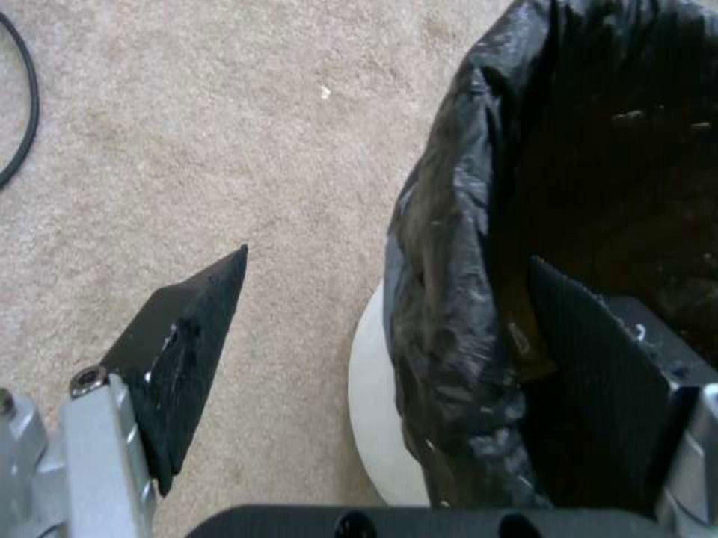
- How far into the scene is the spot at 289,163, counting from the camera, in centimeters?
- 40.7 cm.
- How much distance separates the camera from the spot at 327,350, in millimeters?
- 369 mm.
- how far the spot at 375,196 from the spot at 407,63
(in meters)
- 0.162 m.
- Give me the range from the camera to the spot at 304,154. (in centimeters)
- 41.4 cm.
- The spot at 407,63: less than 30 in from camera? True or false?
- True.
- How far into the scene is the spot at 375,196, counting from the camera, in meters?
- 0.425 m.
